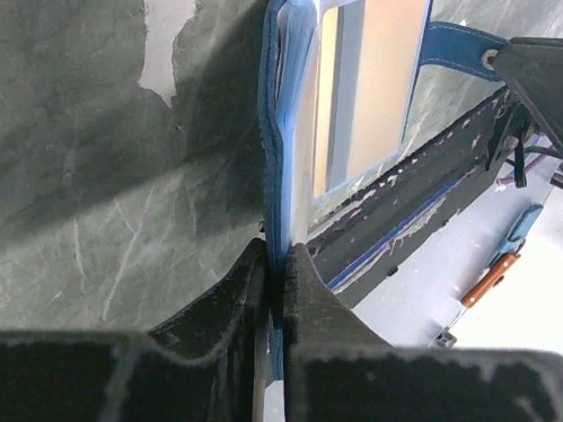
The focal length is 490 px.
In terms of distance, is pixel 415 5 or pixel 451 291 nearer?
pixel 415 5

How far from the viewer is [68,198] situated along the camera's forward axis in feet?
0.447

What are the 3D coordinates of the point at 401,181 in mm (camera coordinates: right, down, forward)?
(74, -19, 299)

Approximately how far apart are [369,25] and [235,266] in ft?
0.337

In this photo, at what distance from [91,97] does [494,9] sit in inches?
9.10

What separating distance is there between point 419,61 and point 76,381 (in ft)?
0.669

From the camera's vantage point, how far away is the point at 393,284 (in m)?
0.412

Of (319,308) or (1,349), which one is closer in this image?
(1,349)

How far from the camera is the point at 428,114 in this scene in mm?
276

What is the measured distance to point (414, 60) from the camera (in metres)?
0.202

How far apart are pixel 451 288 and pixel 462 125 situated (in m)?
0.367

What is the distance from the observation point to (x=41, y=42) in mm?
108

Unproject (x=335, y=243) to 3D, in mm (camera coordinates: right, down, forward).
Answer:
(31, 18, 280)

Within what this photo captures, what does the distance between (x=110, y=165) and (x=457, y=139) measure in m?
0.259

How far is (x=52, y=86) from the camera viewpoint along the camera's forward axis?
0.378 ft

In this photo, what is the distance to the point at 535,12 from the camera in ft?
1.009

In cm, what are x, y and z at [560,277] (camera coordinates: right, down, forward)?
(53.7, 12.7, 91.7)

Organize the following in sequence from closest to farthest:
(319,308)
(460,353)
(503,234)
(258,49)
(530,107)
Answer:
(460,353)
(319,308)
(258,49)
(530,107)
(503,234)

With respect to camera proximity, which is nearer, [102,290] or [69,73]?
[69,73]

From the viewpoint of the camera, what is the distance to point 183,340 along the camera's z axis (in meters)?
0.077

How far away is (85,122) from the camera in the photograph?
4.98 inches

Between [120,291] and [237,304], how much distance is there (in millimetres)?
93

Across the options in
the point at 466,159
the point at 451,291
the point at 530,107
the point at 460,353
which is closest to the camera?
the point at 460,353
